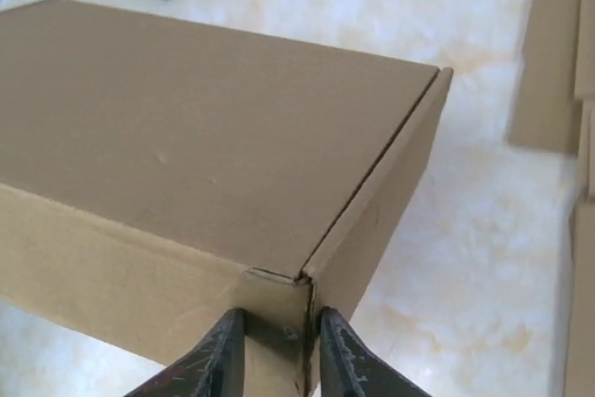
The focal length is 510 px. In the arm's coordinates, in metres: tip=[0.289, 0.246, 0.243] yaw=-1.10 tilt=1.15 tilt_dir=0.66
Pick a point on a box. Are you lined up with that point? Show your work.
Box: at (146, 171)
Spot straight below the gripper: (283, 319)
Error right in the image ~ -0.042 m
Error up in the image ~ 0.047 m
Image right, in the arm's axes = (cos(yaw), sin(yaw)) = (cos(-1.10), sin(-1.10)) = (0.454, -0.891)
Image up, in the arm's axes = (-sin(yaw), cos(yaw)) = (0.891, 0.454)
Move = error right * image right + error up * image up = -0.042 * (0.454, -0.891) + 0.047 * (0.891, 0.454) = (0.023, 0.059) m
New position = tip + move = (0.289, 0.246) + (0.023, 0.059) = (0.312, 0.305) m
Distance to move = sqrt(0.023**2 + 0.059**2) = 0.063 m
Lined up (within 0.02 m)? 0.063 >= 0.02, so no
